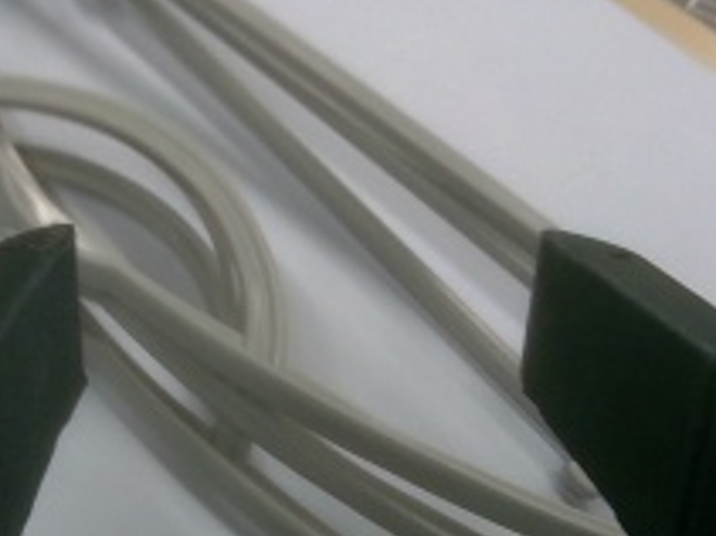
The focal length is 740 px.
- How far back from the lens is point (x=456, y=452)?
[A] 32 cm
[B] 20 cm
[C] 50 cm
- B
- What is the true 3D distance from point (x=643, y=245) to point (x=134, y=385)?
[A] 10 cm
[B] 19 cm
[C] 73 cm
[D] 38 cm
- B
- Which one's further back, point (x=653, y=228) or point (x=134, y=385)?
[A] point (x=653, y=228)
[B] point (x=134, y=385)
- A
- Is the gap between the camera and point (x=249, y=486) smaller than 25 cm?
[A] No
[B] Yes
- B
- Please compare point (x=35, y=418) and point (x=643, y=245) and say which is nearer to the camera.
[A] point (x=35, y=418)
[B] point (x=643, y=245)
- A
